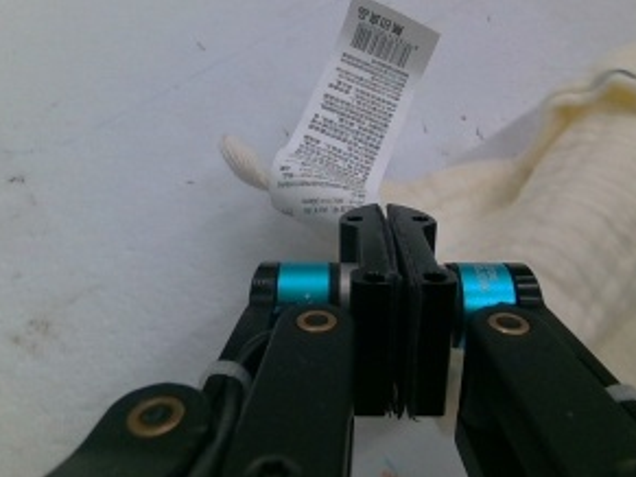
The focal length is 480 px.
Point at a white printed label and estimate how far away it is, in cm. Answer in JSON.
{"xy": [355, 114], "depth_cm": 12.4}
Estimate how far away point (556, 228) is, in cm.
11.6
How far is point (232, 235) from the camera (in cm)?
15.3
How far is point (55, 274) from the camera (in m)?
0.143
